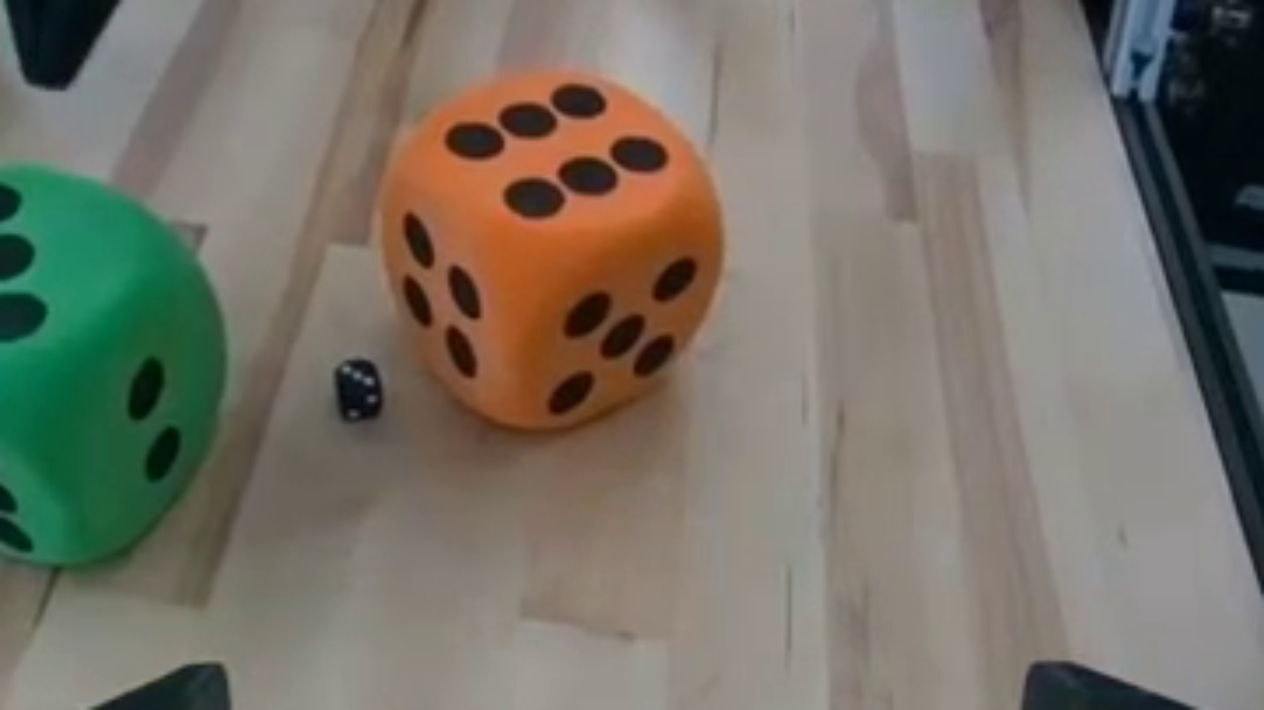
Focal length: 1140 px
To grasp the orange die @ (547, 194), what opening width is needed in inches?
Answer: ~4.0 inches.
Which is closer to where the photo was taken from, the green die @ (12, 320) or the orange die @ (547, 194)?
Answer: The green die.
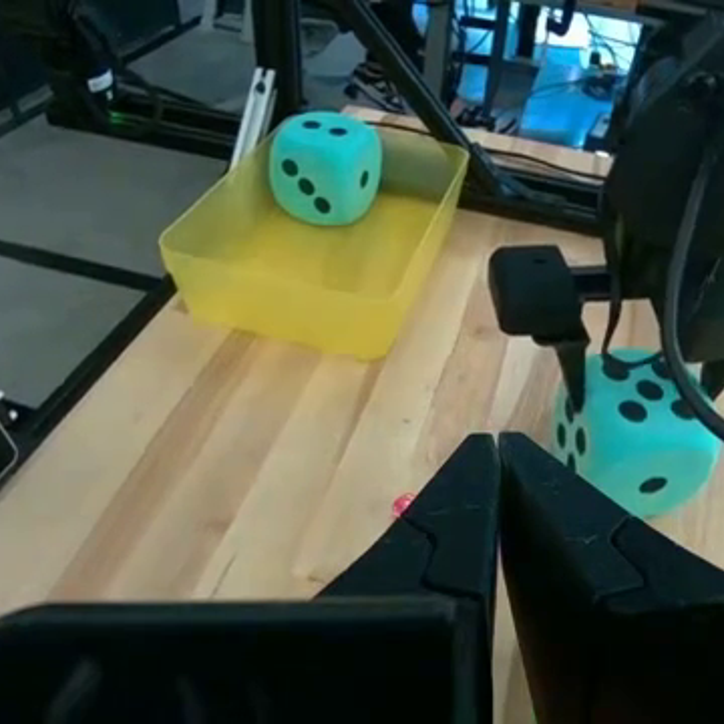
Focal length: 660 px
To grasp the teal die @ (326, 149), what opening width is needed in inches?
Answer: ~4.0 inches.
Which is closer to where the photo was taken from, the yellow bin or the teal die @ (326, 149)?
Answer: The yellow bin.
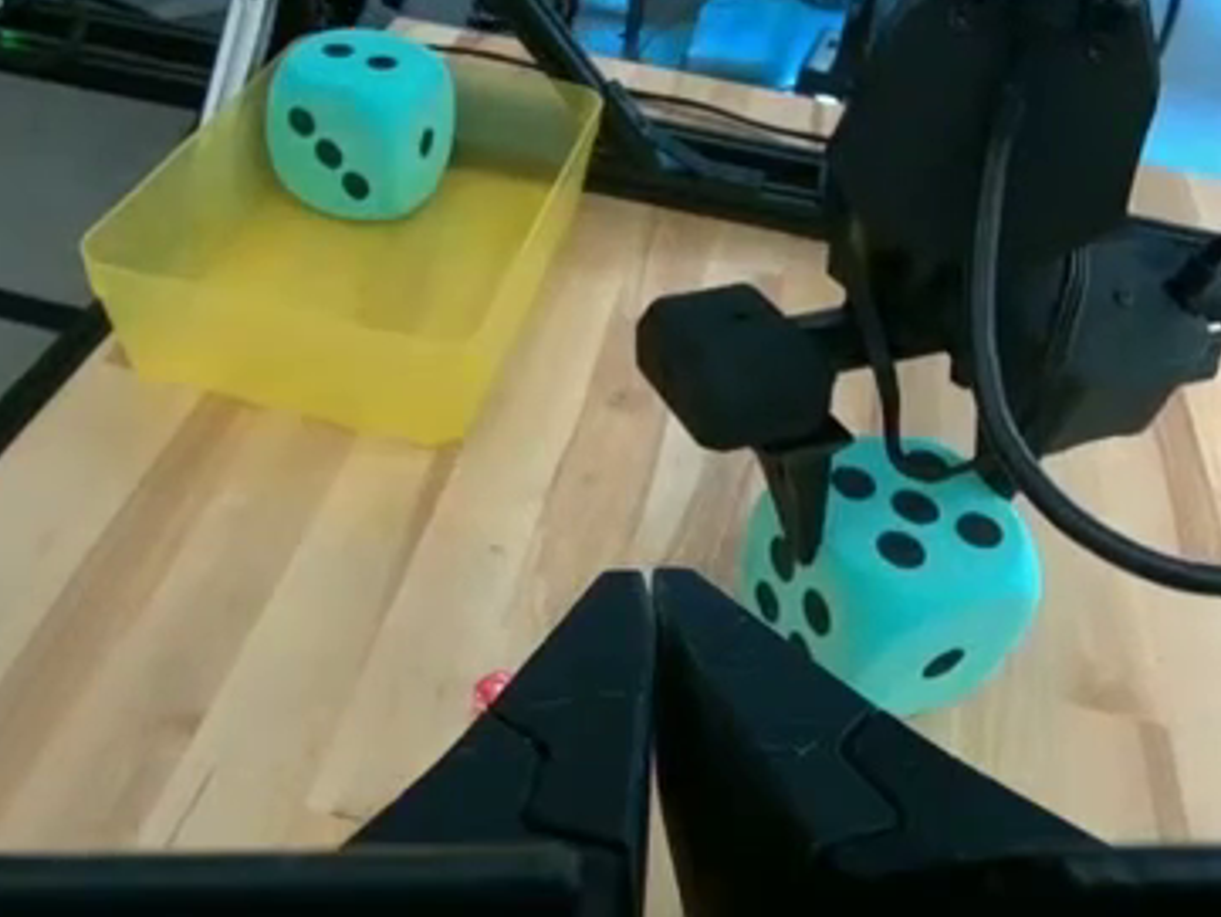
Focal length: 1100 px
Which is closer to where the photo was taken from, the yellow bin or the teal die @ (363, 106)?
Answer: The yellow bin.
